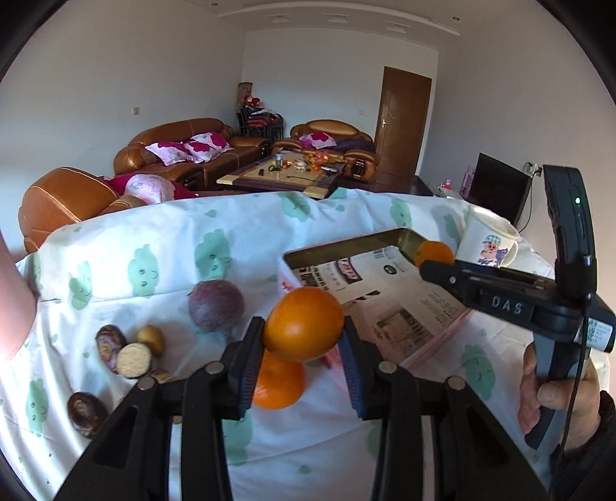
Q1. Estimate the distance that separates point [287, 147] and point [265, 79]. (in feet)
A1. About 5.8 feet, straight-line.

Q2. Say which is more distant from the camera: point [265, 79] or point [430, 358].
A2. Farther: point [265, 79]

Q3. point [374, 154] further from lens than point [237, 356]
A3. Yes.

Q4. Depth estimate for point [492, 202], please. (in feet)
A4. Point [492, 202] sits about 4.7 feet away.

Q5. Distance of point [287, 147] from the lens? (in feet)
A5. Point [287, 147] sits about 10.5 feet away.

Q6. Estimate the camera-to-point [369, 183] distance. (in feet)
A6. 10.8 feet.

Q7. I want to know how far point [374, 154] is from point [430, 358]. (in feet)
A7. It's about 11.5 feet.

